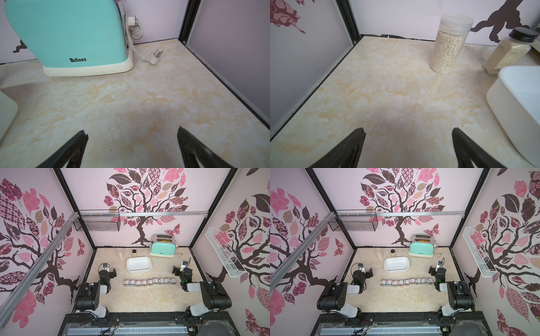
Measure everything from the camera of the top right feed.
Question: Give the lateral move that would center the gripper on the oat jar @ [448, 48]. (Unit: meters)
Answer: right: 0.094 m

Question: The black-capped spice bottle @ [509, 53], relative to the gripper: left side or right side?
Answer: right

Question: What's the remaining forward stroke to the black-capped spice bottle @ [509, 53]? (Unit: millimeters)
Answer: 153 mm

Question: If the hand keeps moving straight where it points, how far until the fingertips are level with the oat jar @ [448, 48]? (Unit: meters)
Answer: 0.156 m

